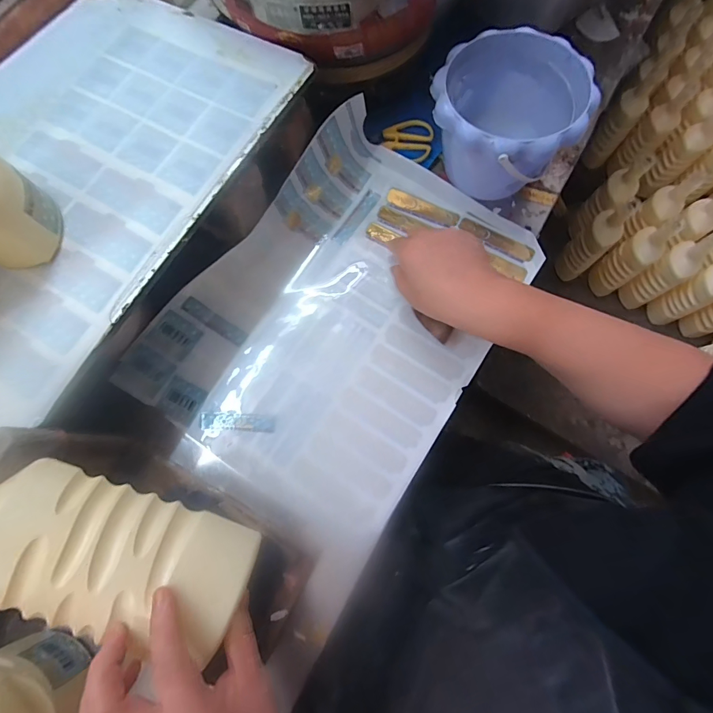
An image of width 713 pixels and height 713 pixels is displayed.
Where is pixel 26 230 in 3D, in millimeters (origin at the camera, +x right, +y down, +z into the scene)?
(-269, -103, 309)

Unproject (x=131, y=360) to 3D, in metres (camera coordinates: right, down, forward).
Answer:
(-0.245, 0.005, 0.414)

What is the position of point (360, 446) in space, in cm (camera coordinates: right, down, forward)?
(0.5, 9.4, 39.7)

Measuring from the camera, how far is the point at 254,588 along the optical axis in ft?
1.09

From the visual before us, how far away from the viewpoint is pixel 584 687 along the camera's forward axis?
0.18 meters

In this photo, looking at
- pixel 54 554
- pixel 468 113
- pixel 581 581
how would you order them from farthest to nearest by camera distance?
pixel 468 113 → pixel 54 554 → pixel 581 581

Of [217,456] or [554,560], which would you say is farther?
[217,456]

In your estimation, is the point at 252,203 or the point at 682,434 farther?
the point at 252,203

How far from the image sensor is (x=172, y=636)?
23.9cm

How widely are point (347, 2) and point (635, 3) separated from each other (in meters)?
0.49

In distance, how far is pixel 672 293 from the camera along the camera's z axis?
2.937 feet

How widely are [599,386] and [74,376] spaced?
0.45 meters

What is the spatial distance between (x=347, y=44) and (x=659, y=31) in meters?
1.20

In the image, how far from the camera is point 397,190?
47.7 centimetres

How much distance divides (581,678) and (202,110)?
510mm

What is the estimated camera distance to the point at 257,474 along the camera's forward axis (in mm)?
395

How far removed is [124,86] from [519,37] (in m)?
0.41

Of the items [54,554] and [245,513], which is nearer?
[54,554]

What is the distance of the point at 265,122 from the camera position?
355 millimetres

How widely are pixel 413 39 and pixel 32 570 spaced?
56.8cm

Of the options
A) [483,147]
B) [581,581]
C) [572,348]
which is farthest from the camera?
[483,147]

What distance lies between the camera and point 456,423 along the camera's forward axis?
946 millimetres

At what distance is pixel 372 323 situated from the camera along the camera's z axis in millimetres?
435
